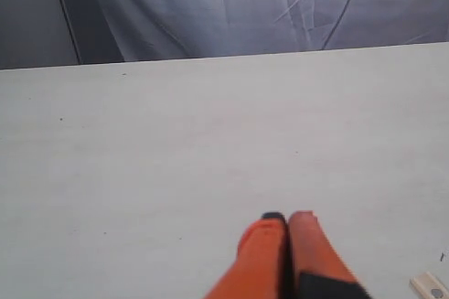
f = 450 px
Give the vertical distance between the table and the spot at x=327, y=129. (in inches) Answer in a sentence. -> The spot at x=327, y=129 is 0.0 inches above the table.
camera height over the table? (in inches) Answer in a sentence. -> The lens's height over the table is 10.8 inches.
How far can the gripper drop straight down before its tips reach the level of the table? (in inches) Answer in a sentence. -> The fingertips are 7.2 inches off the table.
